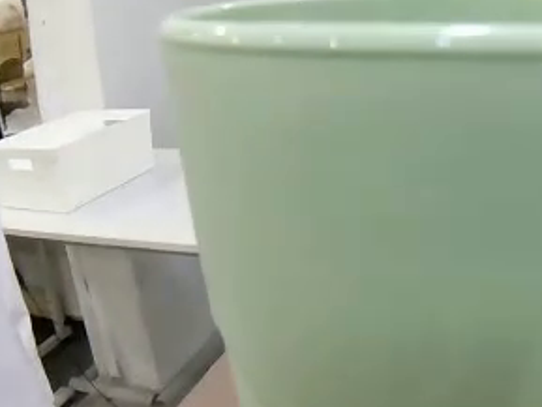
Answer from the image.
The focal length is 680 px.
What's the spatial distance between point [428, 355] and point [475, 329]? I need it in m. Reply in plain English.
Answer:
Point [475, 329] lies at a distance from point [428, 355] of about 0.006 m.
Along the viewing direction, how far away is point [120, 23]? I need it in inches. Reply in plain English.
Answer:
Measured from the camera, point [120, 23] is 78.9 in away.
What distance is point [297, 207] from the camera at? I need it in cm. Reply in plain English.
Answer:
Point [297, 207] sits 6.8 cm from the camera.
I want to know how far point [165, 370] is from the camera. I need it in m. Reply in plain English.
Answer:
The camera is separated from point [165, 370] by 2.356 m.
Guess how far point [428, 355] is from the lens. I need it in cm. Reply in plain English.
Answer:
The distance from the camera to point [428, 355] is 6.9 cm.
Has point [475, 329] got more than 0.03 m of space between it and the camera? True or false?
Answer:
true
